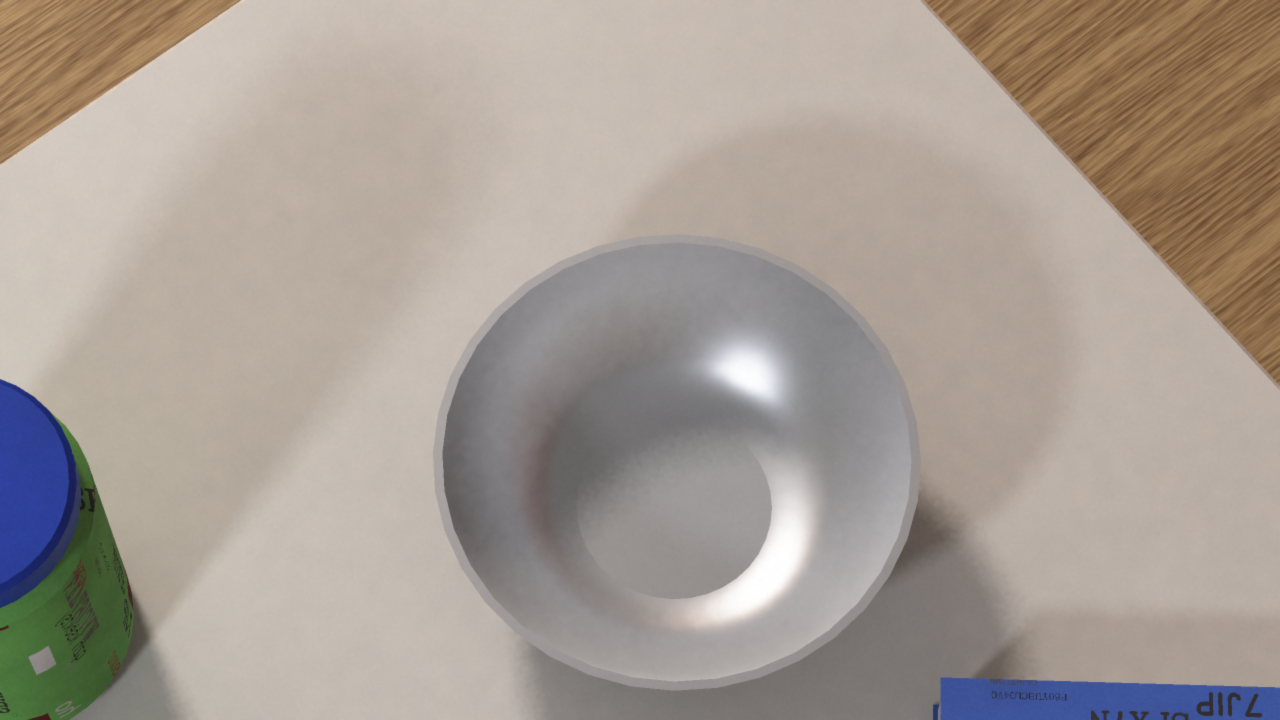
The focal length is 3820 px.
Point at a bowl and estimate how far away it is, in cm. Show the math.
Pixel: (676, 462)
Edge pixels: (435, 438), (918, 486)
Size in pixels = √((918 - 435)² + (486 - 438)²) = 485 px
Real size ≈ 15.4 cm
Depth = focal length × real size / size in pixels = 3820 × 15.4 / 485 = 121.3 cm
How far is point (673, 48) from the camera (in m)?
1.325
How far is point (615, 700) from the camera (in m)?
1.235
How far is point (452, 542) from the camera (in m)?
1.202
